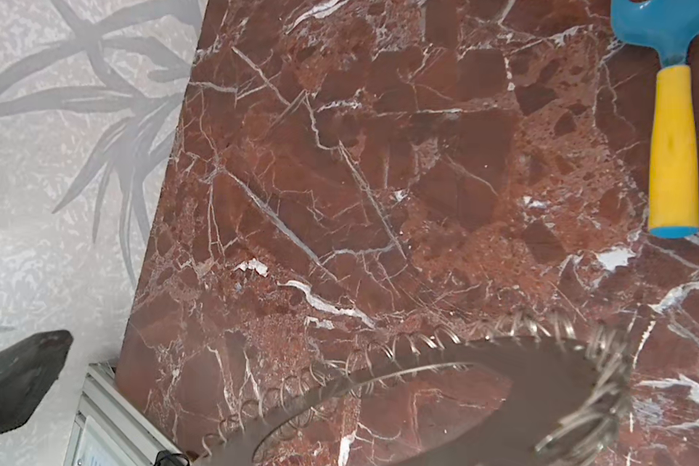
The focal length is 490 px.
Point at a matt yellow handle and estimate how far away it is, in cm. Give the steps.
Position in the image: (673, 222)
Edges: (673, 65), (673, 237)
Apparent size = 237 − 65 = 172 px
True size ≈ 10.4 cm
Distance from the camera = focal length × true size ÷ apparent size = 490 × 10.4 ÷ 172 = 29.6 cm
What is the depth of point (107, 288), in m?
0.766
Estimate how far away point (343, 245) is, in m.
0.488
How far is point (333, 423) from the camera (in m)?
0.474
